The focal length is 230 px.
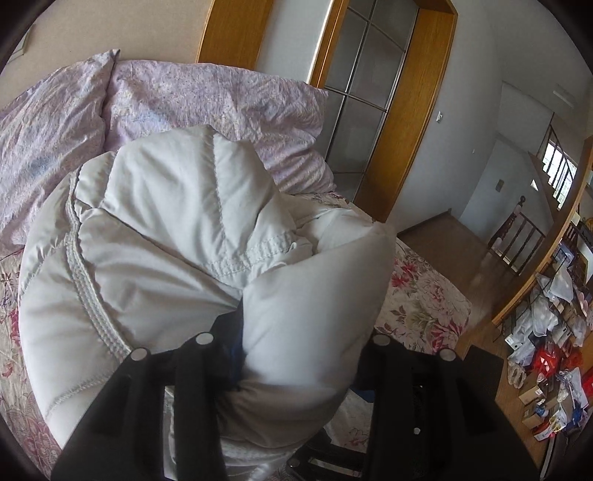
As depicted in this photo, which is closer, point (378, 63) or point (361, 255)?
point (361, 255)

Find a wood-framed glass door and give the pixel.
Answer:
[373,96]

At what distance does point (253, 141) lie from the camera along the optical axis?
43.4 centimetres

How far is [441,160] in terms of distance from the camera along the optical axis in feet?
5.492

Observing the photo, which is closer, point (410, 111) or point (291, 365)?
point (291, 365)

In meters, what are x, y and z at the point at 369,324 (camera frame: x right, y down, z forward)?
(0.029, 0.032, 0.080)

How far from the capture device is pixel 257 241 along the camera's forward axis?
0.125 meters

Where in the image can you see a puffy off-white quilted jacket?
[166,237]

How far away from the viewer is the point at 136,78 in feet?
0.909

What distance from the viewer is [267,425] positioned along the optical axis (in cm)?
5.9

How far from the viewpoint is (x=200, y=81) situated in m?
0.345

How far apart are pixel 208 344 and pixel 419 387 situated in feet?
0.264

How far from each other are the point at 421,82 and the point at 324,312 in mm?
1651

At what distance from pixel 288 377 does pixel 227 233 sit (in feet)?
0.287

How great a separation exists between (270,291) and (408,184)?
1722mm

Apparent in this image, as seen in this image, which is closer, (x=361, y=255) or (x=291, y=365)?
(x=291, y=365)

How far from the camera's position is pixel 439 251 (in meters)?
2.314

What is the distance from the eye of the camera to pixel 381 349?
7.2cm

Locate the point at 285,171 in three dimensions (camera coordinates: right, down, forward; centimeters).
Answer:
(-2.4, -16.0, 50.6)
